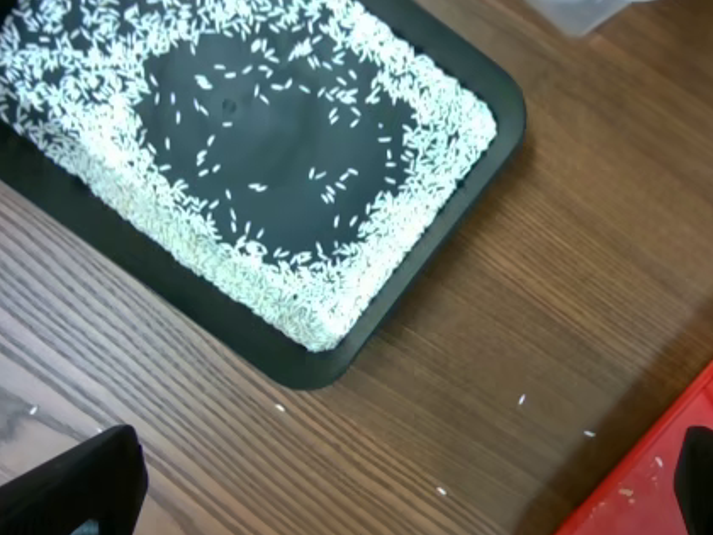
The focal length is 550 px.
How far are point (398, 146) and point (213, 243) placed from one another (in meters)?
0.115

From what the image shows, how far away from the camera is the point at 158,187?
1.029ft

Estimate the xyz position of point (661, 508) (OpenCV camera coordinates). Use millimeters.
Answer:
(177, 141, 303)

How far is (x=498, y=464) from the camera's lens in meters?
0.315

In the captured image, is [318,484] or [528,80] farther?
[318,484]

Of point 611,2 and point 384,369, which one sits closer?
point 611,2

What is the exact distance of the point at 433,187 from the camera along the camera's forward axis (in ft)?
0.963

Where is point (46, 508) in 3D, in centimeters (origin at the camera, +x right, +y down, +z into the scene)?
(-4.0, 3.1, 7.6)

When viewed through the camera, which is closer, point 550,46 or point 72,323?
point 550,46

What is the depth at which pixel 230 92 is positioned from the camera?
0.989ft

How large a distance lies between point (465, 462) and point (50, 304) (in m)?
0.257

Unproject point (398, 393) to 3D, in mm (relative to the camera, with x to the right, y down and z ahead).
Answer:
(25, 72, 317)

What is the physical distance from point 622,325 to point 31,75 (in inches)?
13.84

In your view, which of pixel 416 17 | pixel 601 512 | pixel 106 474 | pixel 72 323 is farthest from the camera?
pixel 72 323

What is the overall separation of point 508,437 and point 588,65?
0.211 metres

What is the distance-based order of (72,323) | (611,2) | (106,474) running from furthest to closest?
1. (72,323)
2. (611,2)
3. (106,474)

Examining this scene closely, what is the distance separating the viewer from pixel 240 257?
31.3 centimetres

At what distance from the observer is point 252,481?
0.336 m

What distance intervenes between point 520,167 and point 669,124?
0.272 feet

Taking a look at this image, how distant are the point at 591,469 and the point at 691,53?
0.237 metres

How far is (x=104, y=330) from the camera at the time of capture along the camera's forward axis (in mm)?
334

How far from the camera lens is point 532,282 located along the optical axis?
298 mm

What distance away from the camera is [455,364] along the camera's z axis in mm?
310
